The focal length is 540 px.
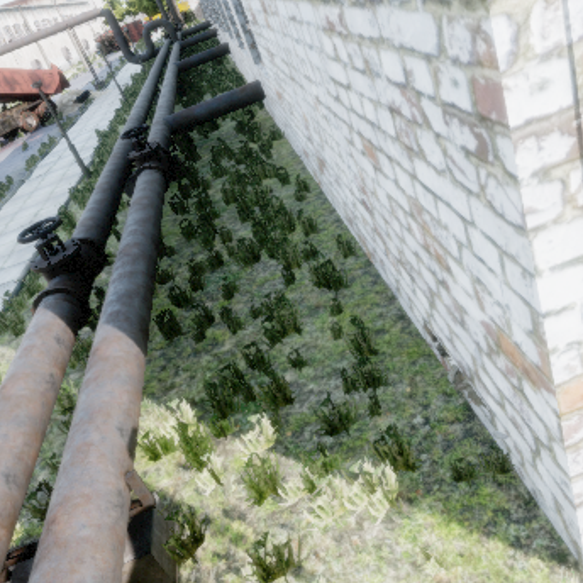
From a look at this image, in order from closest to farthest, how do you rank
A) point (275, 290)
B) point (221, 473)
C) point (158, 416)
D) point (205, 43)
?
point (221, 473) < point (158, 416) < point (275, 290) < point (205, 43)

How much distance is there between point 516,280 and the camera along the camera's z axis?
2.75 meters

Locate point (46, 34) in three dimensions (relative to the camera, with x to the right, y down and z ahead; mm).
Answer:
(-17861, -18843, 37383)

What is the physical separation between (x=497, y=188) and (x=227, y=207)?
909 cm

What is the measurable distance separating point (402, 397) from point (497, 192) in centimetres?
334

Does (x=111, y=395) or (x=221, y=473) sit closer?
(x=111, y=395)

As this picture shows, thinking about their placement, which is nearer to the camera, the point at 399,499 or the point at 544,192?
the point at 544,192

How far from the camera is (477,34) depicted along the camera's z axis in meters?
2.03

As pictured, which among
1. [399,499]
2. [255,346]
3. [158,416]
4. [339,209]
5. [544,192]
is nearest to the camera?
[544,192]

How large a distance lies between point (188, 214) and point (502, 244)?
9.62 m

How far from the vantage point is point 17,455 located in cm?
498

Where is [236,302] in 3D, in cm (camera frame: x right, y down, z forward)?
(-81, 11, 801)

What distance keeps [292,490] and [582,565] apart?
7.51ft

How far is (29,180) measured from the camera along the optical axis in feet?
67.4

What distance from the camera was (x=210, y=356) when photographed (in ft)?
23.4

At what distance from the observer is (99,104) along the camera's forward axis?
33288mm

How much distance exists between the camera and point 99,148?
63.0ft

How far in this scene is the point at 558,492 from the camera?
11.9ft

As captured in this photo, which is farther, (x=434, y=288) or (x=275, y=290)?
(x=275, y=290)

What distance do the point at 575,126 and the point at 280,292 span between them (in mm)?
5439

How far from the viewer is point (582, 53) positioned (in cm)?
201

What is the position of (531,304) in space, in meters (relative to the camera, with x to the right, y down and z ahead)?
(1.18, 0.04, 2.70)

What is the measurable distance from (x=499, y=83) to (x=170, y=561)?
4411 mm
